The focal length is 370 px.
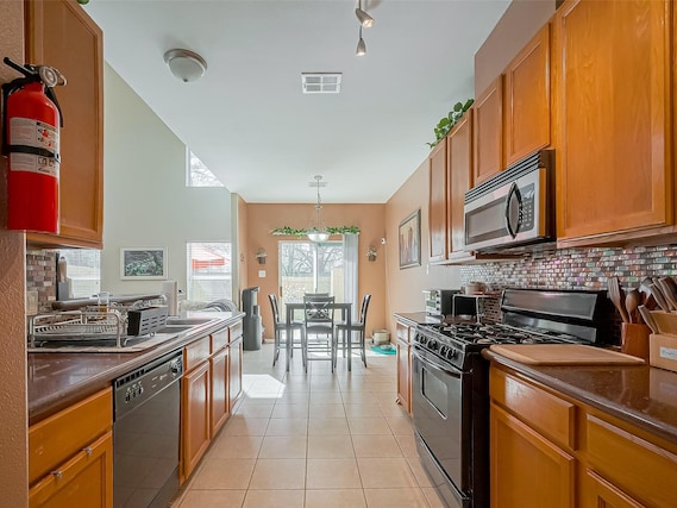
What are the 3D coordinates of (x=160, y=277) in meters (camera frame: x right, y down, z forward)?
(-3.27, 0.43, 6.63)

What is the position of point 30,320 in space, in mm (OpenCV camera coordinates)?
(-1405, 303, 1627)

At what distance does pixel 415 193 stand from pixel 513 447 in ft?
13.0

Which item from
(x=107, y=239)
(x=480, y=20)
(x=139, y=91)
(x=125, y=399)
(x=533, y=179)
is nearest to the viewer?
(x=125, y=399)

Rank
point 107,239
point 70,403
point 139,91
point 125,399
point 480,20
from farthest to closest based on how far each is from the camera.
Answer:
point 107,239 → point 139,91 → point 480,20 → point 125,399 → point 70,403

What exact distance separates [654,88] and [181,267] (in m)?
6.76

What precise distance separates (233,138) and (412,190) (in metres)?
2.64

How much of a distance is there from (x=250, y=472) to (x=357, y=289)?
16.0 ft

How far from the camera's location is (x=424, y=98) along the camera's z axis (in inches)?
115

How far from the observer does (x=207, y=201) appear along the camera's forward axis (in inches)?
266

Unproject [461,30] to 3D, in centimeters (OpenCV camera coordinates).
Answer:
(70, -128, 214)

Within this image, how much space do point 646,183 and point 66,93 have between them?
2.06m

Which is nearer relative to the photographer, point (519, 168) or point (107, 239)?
point (519, 168)

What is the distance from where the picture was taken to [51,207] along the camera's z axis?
0.74 metres

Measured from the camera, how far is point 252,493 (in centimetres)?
207

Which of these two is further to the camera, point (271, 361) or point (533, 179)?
point (271, 361)

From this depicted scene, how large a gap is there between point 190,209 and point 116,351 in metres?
5.63

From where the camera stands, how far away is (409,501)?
202cm

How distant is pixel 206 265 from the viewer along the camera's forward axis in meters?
6.71

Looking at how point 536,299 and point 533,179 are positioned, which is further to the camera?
point 536,299

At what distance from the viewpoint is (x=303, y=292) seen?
282 inches

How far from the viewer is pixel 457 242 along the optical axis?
263 centimetres

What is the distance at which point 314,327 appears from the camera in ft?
15.9
